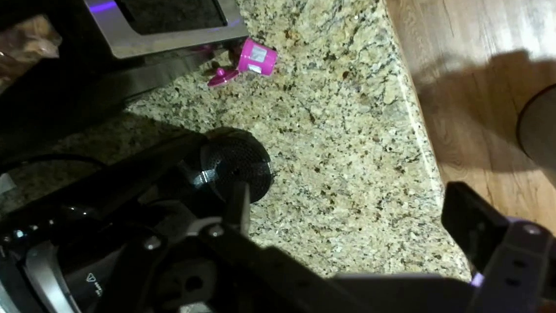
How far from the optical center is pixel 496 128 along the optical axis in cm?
125.1

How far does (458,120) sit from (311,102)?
0.950 meters

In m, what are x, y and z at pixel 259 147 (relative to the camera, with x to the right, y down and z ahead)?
(-0.029, -0.014, 0.579)

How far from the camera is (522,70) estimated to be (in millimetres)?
1165

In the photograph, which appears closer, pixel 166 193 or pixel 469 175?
pixel 166 193

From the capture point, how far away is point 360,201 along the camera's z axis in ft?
1.878

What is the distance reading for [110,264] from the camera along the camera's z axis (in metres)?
0.333

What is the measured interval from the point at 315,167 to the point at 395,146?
0.127 m

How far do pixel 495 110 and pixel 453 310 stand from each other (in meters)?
1.360

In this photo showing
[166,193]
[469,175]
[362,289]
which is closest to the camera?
[362,289]

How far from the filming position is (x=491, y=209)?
130 mm

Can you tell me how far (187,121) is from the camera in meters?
0.621

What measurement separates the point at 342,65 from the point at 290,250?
1.115ft

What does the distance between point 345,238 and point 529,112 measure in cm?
93.4

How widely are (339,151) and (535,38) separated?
97.9 cm

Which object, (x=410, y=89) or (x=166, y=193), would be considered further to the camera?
(x=166, y=193)

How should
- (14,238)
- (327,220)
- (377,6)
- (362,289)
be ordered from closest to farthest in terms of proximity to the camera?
(362,289), (14,238), (377,6), (327,220)

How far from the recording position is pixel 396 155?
1.728 feet

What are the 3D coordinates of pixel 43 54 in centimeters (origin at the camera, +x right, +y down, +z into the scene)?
(-17.3, -7.5, 26.9)

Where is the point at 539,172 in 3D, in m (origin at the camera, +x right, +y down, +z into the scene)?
(0.916, 0.054, 1.256)

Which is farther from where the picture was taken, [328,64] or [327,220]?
[327,220]

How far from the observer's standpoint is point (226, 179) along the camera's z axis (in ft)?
1.964

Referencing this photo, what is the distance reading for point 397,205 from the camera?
0.555 m
